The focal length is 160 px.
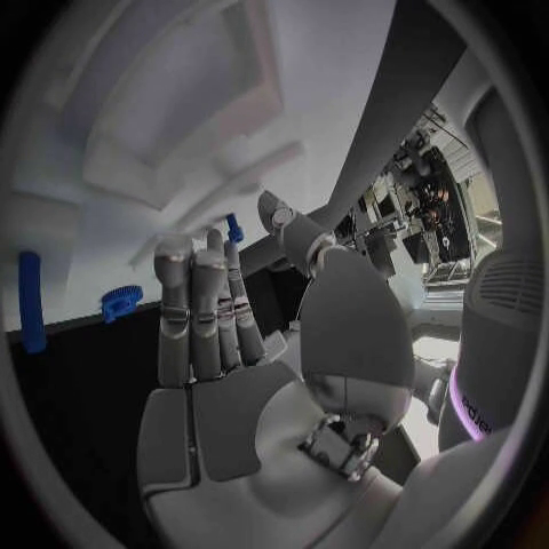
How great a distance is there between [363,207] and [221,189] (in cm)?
141.1

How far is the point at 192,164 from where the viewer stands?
0.069m

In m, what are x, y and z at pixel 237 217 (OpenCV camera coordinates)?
(-0.032, -0.044, 0.145)

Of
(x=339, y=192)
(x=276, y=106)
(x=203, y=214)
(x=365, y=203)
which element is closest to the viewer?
(x=276, y=106)

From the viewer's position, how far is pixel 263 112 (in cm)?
6.0

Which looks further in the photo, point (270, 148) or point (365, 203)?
point (365, 203)

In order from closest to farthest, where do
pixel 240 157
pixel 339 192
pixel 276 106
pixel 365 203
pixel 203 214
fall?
pixel 276 106 < pixel 240 157 < pixel 203 214 < pixel 339 192 < pixel 365 203

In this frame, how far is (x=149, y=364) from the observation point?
1.685ft

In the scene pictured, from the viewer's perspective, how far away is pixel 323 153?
11.1 cm

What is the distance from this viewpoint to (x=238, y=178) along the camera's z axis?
98 millimetres

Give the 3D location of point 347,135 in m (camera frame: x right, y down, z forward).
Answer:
(0.063, -0.091, 0.097)

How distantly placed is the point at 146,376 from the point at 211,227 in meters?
0.706

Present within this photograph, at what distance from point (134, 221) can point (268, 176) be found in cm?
9.9

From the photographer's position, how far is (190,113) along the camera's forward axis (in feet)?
0.148

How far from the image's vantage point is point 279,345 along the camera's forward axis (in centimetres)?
26.6

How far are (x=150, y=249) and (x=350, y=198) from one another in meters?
0.343

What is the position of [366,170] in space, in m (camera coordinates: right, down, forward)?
(0.144, -0.124, 0.184)

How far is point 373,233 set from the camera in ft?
3.833

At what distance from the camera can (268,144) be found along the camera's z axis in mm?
82

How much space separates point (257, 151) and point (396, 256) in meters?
3.736

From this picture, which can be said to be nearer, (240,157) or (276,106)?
(276,106)

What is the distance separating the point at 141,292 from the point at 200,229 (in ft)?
0.451
